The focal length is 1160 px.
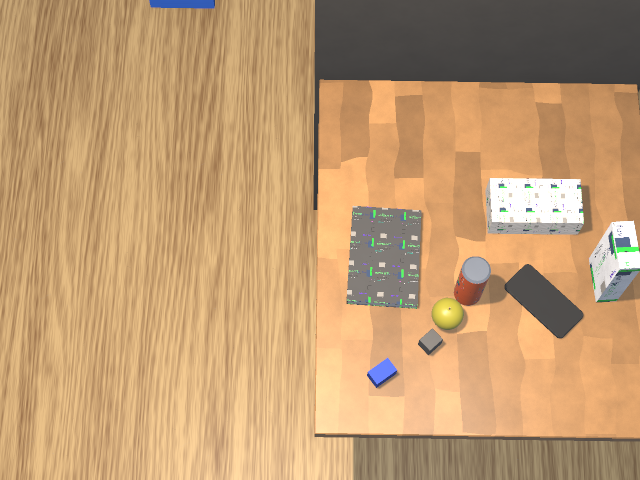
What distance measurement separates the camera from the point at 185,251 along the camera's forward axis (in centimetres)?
297.9

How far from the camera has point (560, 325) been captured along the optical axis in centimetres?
219.1

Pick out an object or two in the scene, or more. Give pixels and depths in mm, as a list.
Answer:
- can (472, 280): 2090 mm
- phone (543, 301): 2208 mm

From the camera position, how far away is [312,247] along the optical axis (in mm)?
2987

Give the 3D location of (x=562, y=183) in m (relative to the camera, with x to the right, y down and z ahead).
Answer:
(0.469, -0.109, 2.243)

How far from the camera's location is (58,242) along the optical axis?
2.99 m

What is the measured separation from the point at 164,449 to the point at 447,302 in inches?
37.83

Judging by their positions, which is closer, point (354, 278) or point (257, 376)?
point (354, 278)

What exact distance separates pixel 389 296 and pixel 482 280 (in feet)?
0.65

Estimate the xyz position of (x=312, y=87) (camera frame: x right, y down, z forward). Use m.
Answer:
(-0.020, -0.416, 3.160)

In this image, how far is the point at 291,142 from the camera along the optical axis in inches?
121.96

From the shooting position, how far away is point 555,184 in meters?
2.24

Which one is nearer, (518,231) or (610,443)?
(518,231)

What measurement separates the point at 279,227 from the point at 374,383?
938 millimetres

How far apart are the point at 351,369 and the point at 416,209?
1.152 ft

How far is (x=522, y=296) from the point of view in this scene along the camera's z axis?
7.256 feet

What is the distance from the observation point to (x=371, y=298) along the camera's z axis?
2196mm

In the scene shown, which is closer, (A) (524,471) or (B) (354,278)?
(B) (354,278)
